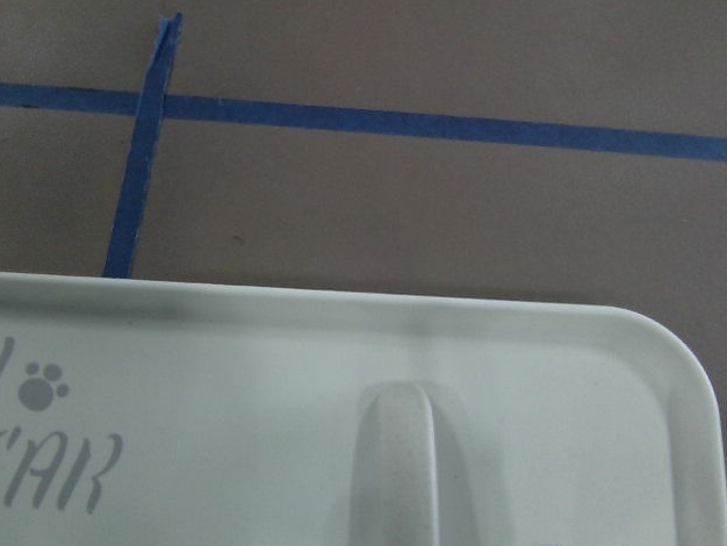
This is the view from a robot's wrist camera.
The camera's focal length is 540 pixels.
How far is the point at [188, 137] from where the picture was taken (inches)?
Approximately 8.0 in.
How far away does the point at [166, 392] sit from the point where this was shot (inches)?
Approximately 6.9 in.
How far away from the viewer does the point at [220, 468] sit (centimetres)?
Approximately 17.0 cm.
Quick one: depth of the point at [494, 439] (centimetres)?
Approximately 17.3 cm.
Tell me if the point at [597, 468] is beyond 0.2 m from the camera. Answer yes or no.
No.
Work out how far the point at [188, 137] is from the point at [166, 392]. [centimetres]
Approximately 9.3 cm.
